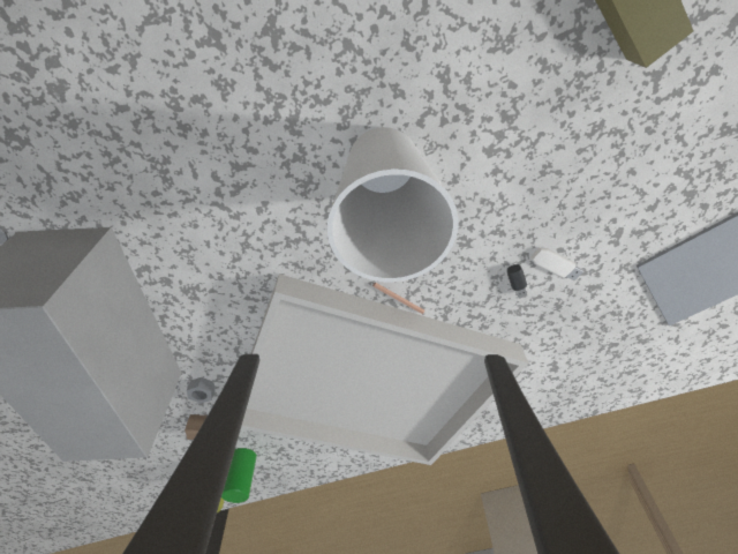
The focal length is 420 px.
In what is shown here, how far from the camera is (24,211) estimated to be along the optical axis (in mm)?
335

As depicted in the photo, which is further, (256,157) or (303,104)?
(256,157)

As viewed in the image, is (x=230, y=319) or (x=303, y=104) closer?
(x=303, y=104)

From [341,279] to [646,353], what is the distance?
0.347 meters

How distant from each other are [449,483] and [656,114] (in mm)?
2449

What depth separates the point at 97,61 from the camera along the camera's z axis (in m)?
0.271

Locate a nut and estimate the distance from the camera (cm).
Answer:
[201,390], 45.7 cm

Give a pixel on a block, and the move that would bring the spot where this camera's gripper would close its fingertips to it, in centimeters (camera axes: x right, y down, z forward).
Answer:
(646, 27), offset (16.1, -17.5, 9.3)

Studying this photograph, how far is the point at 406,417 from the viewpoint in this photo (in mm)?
518

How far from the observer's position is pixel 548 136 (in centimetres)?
31.0

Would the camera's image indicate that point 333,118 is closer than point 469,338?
Yes

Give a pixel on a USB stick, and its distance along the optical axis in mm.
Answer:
(556, 263), 373 mm

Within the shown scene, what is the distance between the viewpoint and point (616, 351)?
1.505 feet

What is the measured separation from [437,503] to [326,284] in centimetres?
257.5

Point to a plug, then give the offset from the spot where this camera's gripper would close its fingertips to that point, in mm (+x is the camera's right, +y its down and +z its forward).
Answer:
(517, 279), offset (131, -27, 224)

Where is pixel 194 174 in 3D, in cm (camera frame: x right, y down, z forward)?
(-13.2, -7.7, 32.0)

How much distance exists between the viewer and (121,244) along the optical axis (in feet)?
1.168

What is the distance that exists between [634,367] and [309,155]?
427mm

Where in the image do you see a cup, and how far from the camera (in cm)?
(390, 210), 31.2 cm

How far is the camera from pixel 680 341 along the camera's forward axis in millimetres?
451

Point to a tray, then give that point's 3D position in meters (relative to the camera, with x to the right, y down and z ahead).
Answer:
(368,374), at (-0.001, 0.107, 0.466)

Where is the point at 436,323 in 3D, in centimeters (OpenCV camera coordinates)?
(6.6, 4.6, 41.6)

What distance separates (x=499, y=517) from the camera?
2.331 metres
